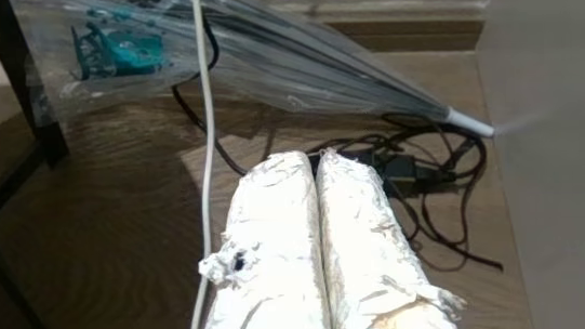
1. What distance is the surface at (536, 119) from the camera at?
About 74.1 centimetres
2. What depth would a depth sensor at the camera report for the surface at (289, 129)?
About 89.3 centimetres
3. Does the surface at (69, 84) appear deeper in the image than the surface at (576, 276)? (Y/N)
Y
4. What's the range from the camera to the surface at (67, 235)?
About 82.5 centimetres
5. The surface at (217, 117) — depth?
About 91.3 centimetres
